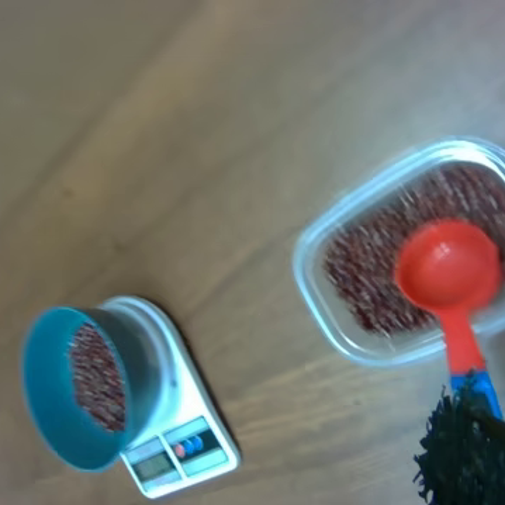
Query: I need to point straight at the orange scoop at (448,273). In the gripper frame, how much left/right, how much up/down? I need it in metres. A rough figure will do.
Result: Shift 0.16 m right and 0.07 m down.
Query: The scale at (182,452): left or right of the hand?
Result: Looks like left.
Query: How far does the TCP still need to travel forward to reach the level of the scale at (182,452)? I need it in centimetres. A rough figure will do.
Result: Around 28 cm forward.
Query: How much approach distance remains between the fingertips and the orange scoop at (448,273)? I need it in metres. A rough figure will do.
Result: The orange scoop at (448,273): 0.20 m.
